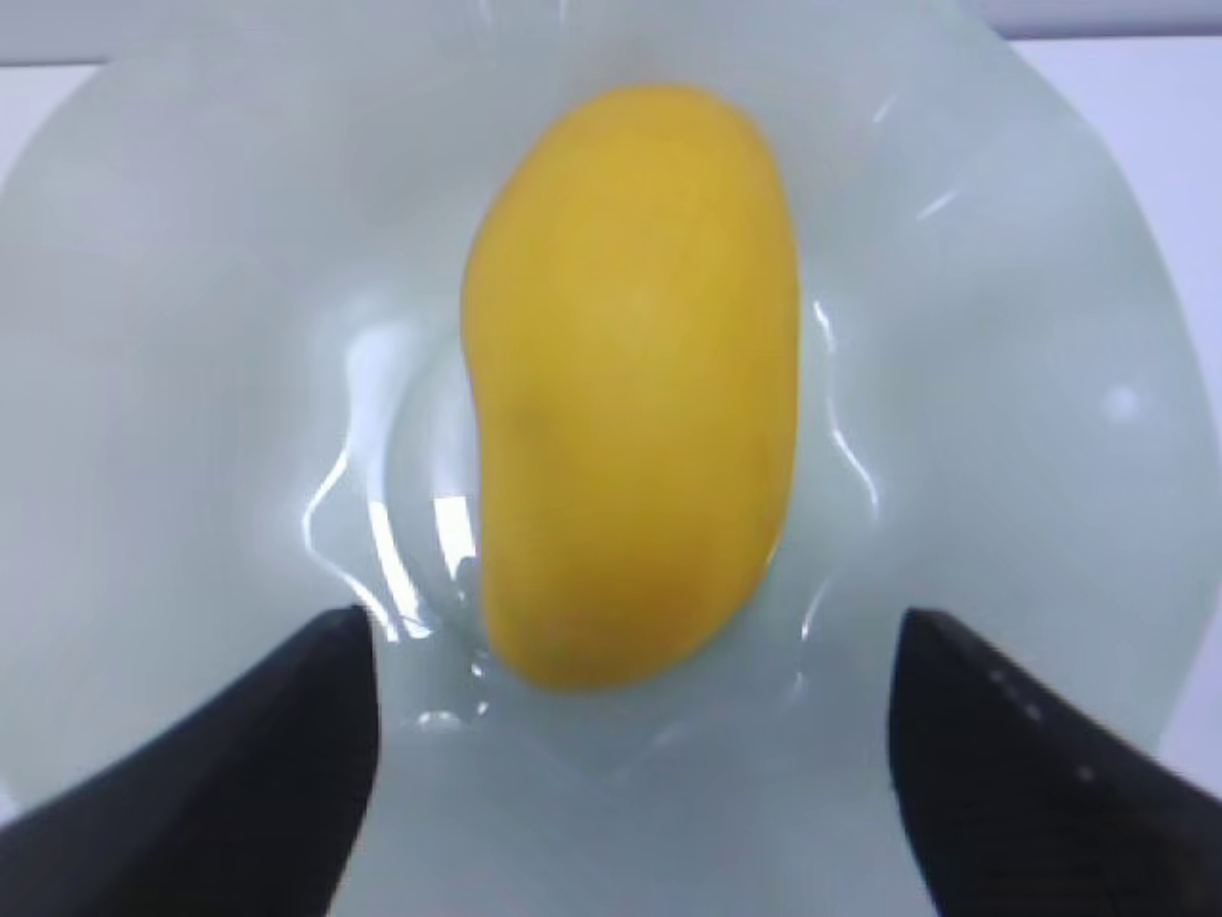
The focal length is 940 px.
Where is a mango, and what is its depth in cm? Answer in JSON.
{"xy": [631, 384], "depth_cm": 15.3}
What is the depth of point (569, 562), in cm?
15.7
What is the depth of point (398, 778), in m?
0.189
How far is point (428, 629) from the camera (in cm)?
19.5
